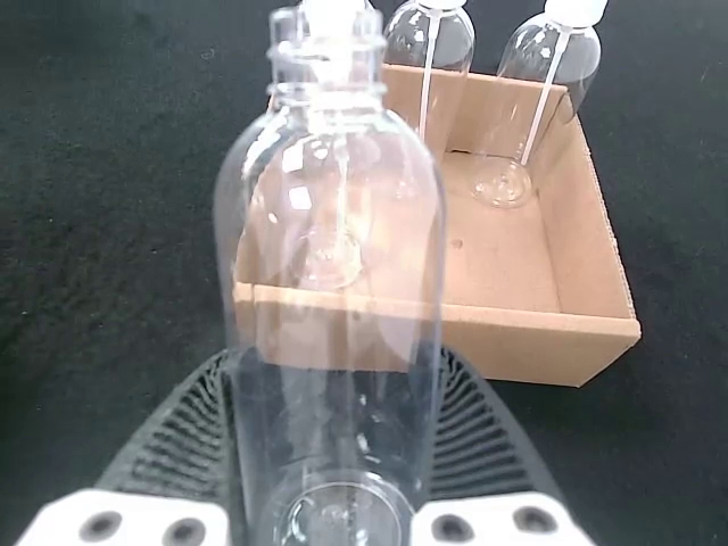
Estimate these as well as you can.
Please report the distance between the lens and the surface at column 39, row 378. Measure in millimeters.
206 millimeters
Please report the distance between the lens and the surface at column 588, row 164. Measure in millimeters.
222 millimeters
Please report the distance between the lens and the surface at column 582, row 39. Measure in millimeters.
207 millimeters
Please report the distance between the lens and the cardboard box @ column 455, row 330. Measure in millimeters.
179 millimeters
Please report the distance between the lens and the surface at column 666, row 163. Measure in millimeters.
283 millimeters
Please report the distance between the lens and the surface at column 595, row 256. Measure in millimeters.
205 millimeters
